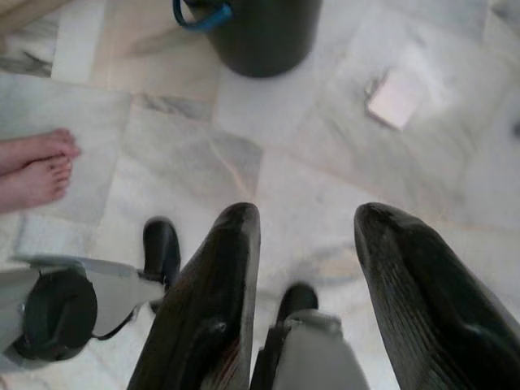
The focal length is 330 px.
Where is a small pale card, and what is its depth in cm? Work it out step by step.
Location: (396, 97)
Endpoints: (381, 121), (411, 74)
Size in the image = √((411 - 381)² + (121 - 74)²) = 56 px
Real size ≈ 12.1 cm
Distance from the camera = focal length × real size / size in the image = 330 × 12.1 / 56 = 71.3 cm
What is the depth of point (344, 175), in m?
0.69
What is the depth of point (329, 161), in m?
0.70
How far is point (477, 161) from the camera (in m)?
0.67
